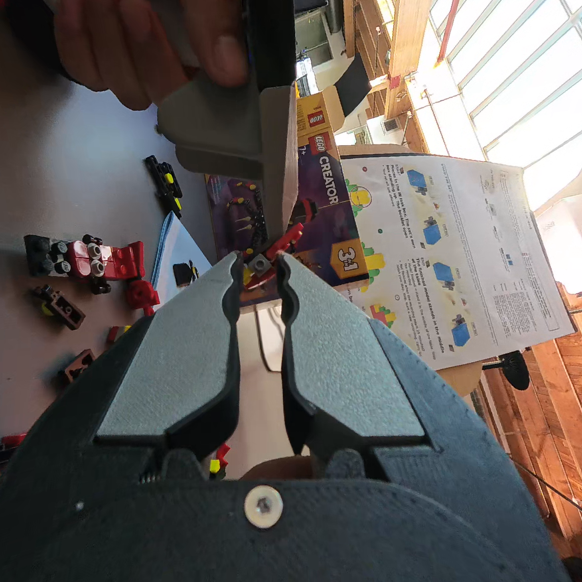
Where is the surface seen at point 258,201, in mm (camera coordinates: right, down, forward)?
(-35, -91, 321)

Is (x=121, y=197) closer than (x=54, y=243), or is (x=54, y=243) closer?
(x=54, y=243)

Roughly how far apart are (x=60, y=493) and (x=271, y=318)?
42.0 cm

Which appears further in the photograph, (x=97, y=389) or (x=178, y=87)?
(x=178, y=87)

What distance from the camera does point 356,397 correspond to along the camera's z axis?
7.4 centimetres

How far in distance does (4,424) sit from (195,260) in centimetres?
17.6

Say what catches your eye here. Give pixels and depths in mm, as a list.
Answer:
- small red-and-grey lego sub-assembly [266,263]: 144 mm

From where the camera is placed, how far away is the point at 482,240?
0.486 meters

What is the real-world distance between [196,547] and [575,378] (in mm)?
6041

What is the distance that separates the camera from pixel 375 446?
65 mm

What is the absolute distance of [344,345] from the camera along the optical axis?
0.287 ft

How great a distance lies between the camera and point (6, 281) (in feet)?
0.356

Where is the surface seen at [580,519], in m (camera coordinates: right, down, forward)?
(4.252, 3.398, 5.299)

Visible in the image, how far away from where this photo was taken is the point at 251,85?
0.442ft

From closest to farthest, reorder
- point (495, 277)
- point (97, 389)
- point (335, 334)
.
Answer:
point (97, 389) < point (335, 334) < point (495, 277)

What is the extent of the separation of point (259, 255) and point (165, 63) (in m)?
0.099

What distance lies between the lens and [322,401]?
0.072 m

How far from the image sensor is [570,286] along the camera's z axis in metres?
2.895
